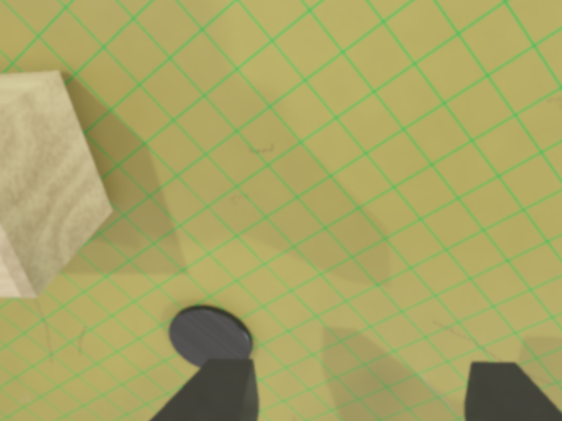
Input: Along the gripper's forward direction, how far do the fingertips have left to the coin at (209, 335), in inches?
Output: 0.9 inches
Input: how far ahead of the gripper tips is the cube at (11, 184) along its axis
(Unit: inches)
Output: 0.3 inches
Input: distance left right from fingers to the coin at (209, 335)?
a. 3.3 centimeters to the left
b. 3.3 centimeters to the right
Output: a. 3.3 centimeters to the left
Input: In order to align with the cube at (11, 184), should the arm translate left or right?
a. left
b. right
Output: a. left
